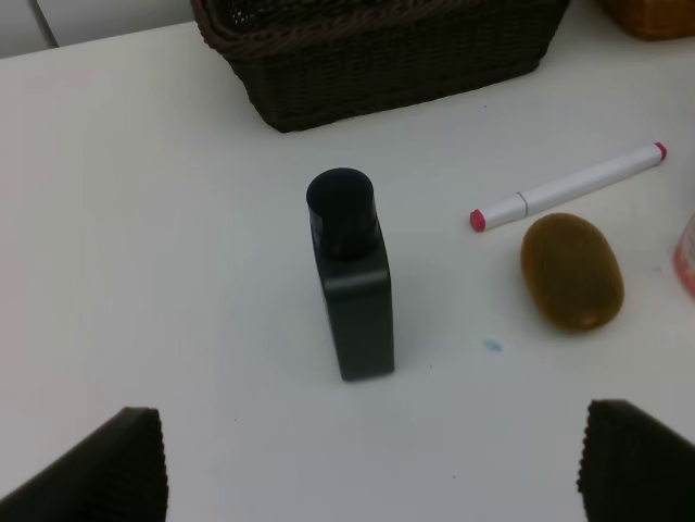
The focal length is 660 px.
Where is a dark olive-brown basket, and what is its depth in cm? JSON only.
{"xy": [379, 56], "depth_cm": 48.2}
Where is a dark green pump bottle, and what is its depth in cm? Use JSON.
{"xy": [350, 277], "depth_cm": 32.0}
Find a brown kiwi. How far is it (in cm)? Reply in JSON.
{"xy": [572, 273], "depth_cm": 39.4}
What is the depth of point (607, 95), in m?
0.54
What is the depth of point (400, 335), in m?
0.42
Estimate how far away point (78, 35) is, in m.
0.65
